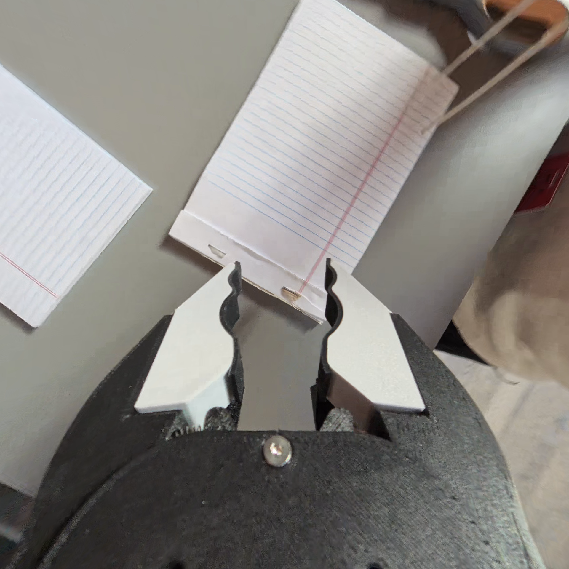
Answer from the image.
In this image, the depth of the point at 85,19 is roughly 16.6 centimetres.
Between the point at 567,426 and the point at 520,157, the one closer to the camera is the point at 520,157.
The z-distance from the camera to the point at 293,208 is 17.7 centimetres.
The direct distance between the point at 293,208 and the point at 47,50 works out to 20.1 centimetres.
